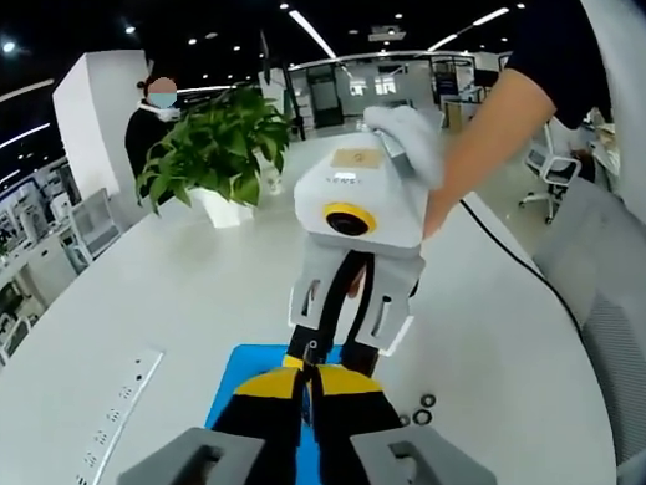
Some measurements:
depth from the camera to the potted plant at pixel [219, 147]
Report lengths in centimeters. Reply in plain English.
Depth: 46.9 centimetres.
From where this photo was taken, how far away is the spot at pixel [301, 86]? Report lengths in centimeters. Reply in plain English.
The depth is 530.7 centimetres.
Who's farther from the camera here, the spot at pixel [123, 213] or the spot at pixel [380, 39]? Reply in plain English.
the spot at pixel [380, 39]
